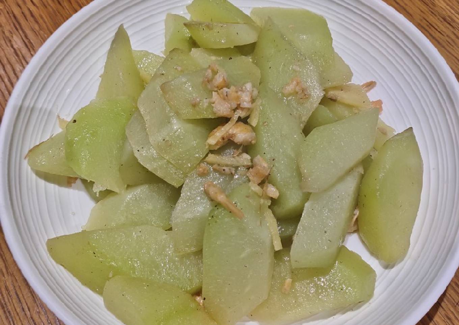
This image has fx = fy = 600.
1. I want to know how far the pale green vegetable wedge at <126, 257> is from the fried shrimp bit at <231, 134>.
around 0.075m
2. distance from the spot at <38, 125> to the spot at <254, 110>?
around 0.117m
3. What's the depth of the spot at <38, 125> in this frame?
around 0.317m
4. I need the actual distance from the spot at <166, 90> to the spot at <437, 11>, not the on-screen one.
around 0.187m
